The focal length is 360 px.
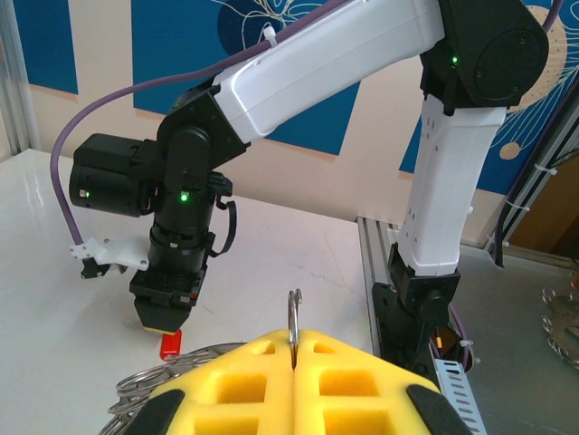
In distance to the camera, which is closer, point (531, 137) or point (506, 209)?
point (531, 137)

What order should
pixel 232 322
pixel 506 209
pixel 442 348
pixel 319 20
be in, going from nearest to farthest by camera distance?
1. pixel 319 20
2. pixel 232 322
3. pixel 442 348
4. pixel 506 209

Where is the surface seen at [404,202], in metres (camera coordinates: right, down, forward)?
(0.242, -0.030, 0.748)

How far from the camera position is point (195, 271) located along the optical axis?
1.206ft

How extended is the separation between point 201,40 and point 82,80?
0.839 feet

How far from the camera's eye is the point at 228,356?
0.077 meters

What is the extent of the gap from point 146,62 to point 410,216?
1.811 ft

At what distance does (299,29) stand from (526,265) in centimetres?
72.5

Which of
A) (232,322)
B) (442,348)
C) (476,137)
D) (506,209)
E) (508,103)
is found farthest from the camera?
(506,209)

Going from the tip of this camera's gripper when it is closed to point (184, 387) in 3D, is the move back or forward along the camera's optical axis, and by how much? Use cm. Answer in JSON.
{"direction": "back", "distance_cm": 2.7}

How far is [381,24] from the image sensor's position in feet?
0.846

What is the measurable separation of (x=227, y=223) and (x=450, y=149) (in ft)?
1.394

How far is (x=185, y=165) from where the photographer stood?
0.293 m

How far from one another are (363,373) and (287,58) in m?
0.245

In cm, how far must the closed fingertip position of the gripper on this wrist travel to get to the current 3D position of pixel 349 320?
45.1

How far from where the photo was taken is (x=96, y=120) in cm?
71.8

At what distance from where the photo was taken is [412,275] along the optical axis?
41.5 cm

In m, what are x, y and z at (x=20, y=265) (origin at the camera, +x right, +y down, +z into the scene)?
(-0.368, 0.066, 0.480)

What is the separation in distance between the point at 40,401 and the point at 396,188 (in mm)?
651

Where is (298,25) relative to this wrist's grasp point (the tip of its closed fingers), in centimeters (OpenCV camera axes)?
(0.5, -18.0, 17.6)

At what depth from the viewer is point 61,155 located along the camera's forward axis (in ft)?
2.507

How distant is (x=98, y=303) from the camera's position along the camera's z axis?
0.456 meters

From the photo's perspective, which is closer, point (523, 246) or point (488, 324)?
point (488, 324)

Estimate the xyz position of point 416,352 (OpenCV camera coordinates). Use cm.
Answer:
(16.7, 17.8, 46.6)

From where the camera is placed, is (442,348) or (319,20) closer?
(319,20)

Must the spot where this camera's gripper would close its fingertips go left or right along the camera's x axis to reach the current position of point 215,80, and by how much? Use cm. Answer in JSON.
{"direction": "left", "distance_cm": 6.2}

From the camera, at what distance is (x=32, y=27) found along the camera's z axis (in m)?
0.641
